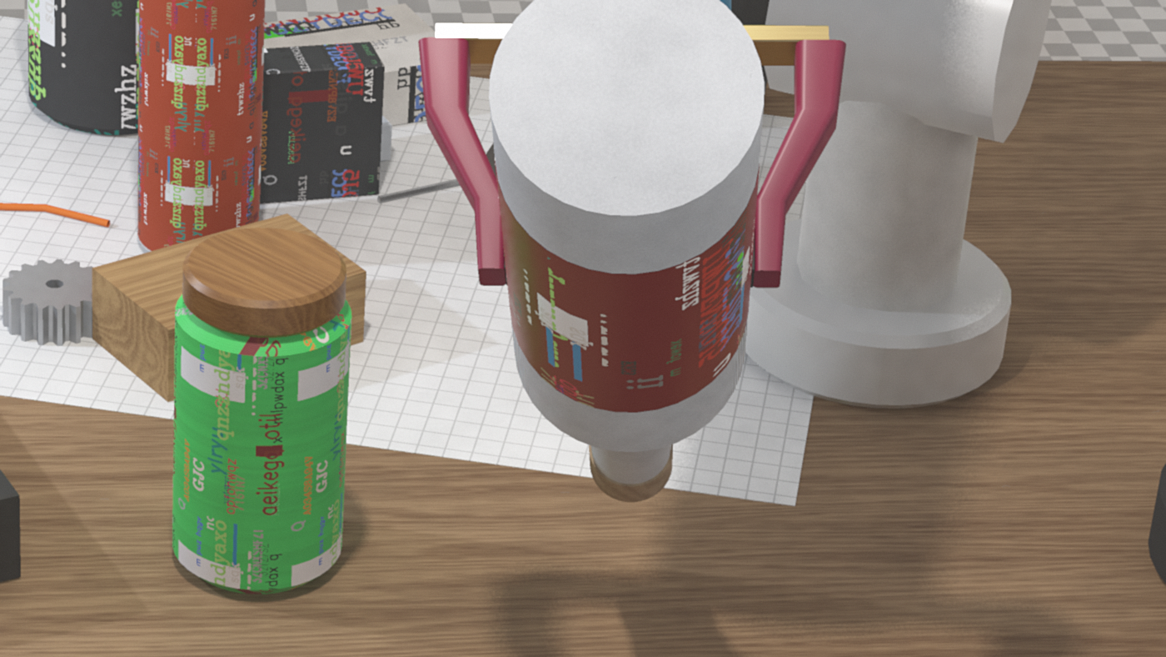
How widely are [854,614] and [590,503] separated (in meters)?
0.119

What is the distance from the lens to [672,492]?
1297mm

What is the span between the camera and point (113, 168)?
150.4 cm

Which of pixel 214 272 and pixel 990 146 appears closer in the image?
pixel 214 272

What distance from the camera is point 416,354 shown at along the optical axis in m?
1.376

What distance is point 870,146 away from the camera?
4.367ft

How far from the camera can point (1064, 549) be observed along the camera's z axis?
1.281m

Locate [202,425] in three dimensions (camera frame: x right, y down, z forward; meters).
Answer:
(-0.137, 0.035, 1.179)

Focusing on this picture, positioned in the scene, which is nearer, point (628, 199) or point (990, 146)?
point (628, 199)

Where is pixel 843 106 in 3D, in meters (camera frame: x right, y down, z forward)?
(0.106, -0.090, 1.332)

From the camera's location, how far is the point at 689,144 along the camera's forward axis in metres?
0.898

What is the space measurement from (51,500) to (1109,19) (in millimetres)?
2194

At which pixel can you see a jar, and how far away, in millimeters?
(261, 409), 1169 millimeters

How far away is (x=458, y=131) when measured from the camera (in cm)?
105.8

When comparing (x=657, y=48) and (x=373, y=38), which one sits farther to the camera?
(x=373, y=38)

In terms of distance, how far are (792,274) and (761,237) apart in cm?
34.6

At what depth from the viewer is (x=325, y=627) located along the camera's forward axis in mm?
1200

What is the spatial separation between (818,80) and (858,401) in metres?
0.320
